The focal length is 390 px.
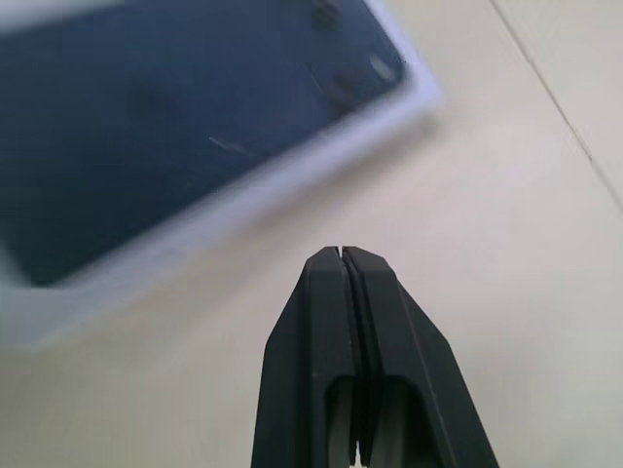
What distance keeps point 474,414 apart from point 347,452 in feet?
0.069

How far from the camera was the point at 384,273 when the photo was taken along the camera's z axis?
76mm

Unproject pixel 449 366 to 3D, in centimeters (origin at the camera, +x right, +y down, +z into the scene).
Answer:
(2.3, 2.2, 6.3)

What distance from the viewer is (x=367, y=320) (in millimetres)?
67

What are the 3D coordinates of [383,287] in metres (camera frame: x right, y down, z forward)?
(0.014, 0.010, 0.073)

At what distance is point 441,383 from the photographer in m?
0.060

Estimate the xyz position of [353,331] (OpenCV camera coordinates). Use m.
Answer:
(0.008, 0.017, 0.068)

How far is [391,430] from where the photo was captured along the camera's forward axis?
0.062m

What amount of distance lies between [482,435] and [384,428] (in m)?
0.015

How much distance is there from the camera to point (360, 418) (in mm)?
64

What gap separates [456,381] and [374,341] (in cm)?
1.4

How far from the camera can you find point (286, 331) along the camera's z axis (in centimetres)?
6.8

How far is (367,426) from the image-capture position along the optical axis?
65mm

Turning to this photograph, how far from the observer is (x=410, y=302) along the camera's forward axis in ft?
0.238

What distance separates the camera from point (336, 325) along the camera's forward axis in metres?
0.065
